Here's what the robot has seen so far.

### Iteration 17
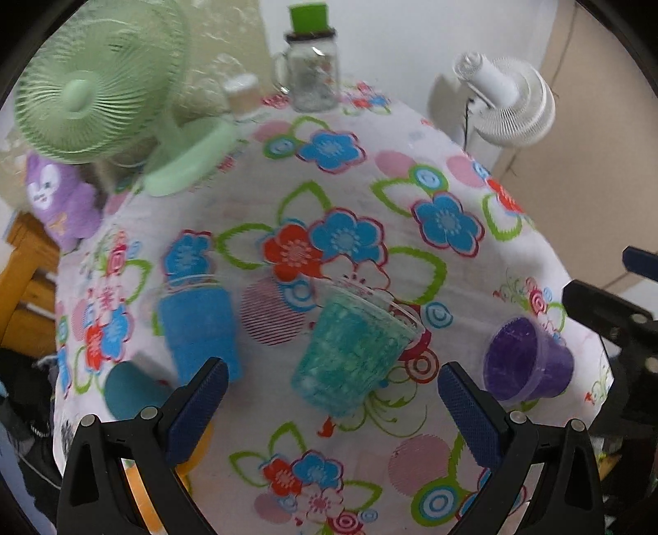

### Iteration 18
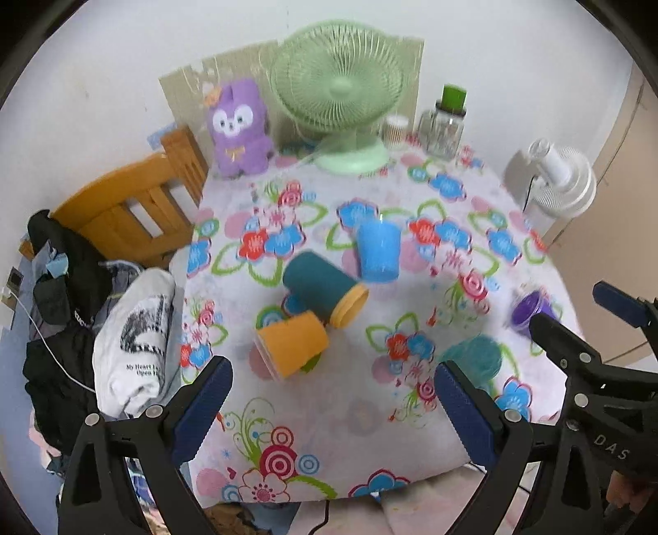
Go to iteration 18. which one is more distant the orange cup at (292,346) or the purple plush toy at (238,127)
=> the purple plush toy
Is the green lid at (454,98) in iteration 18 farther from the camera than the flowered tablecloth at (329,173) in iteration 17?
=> yes
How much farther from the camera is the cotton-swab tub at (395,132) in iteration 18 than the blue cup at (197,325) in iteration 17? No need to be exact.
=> 348 mm
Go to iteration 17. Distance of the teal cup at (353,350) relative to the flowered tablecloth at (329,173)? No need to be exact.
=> 215 mm
